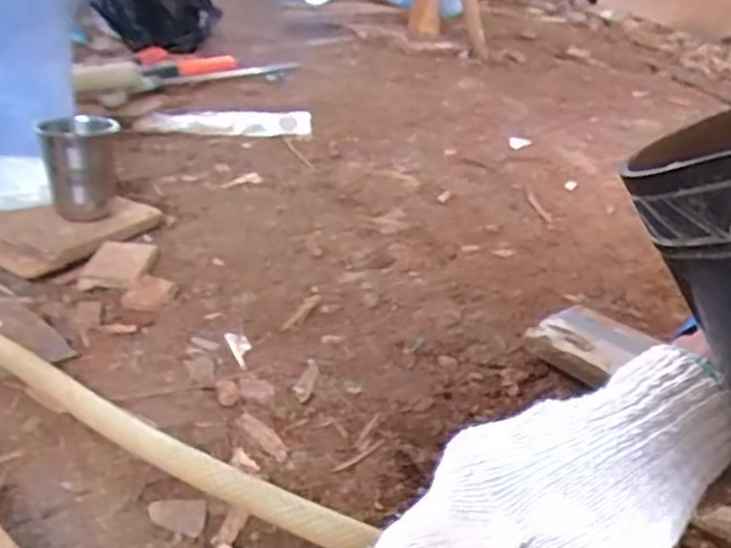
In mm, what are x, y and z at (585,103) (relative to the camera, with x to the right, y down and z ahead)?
(374, -290, 1203)

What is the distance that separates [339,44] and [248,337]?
0.990 metres

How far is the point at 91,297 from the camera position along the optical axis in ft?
2.094

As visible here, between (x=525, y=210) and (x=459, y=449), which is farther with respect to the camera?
(x=525, y=210)

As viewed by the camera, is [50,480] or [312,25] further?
[312,25]

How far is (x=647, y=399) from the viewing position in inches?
11.26

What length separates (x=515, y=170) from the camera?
915 mm

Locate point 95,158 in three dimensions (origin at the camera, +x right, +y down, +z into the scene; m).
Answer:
(-0.263, -0.112, 0.701)

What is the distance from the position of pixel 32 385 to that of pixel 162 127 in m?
0.591

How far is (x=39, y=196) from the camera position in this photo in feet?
2.467

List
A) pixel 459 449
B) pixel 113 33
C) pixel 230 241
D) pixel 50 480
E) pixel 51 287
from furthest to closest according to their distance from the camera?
pixel 113 33 > pixel 230 241 > pixel 51 287 > pixel 50 480 > pixel 459 449

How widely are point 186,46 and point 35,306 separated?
899mm

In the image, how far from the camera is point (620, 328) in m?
0.594

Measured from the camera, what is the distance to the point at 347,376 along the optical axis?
21.48 inches

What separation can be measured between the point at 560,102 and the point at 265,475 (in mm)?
929

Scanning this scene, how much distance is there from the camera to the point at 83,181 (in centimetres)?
70.0

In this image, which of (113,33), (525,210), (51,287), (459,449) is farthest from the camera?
(113,33)

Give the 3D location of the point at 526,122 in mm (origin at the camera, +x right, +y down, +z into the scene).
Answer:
(245, -231, 1080)

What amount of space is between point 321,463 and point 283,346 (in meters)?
0.138

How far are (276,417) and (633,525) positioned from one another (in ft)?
0.942

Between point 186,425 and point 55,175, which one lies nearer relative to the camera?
point 186,425

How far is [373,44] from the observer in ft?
4.758

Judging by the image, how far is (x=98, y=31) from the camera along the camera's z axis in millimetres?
1559
